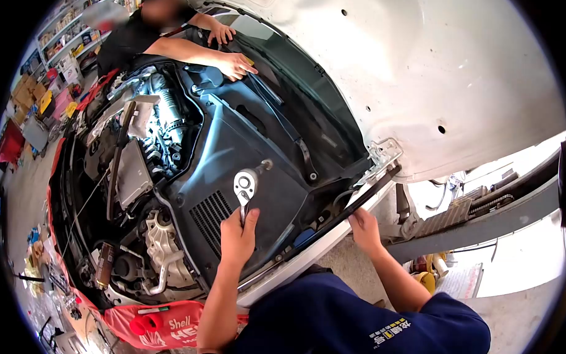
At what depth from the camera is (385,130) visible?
334 millimetres

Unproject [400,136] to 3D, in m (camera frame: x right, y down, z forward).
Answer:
(0.214, -0.076, 0.293)

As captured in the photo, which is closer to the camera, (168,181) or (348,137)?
(168,181)

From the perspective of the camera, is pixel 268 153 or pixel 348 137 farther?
pixel 348 137

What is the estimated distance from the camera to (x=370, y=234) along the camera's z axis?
1.286 feet

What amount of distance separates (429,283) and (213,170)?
7.494 feet

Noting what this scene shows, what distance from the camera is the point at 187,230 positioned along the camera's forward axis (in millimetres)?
502

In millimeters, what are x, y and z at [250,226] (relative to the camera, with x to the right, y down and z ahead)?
(-60, 90, 335)

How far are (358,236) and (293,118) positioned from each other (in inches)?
36.70

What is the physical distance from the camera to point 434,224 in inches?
45.50

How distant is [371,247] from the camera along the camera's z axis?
0.385 metres

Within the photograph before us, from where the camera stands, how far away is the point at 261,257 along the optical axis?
518mm

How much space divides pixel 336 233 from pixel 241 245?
0.464 meters

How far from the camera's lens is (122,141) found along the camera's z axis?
18.96 inches

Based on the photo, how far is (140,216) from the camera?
501mm

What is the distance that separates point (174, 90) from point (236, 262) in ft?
2.729

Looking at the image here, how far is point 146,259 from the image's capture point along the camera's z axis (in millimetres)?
543

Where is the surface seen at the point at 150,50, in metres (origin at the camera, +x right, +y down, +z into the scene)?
(-0.600, -0.582, 0.559)

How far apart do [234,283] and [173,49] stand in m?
0.866

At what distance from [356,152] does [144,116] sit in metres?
0.801
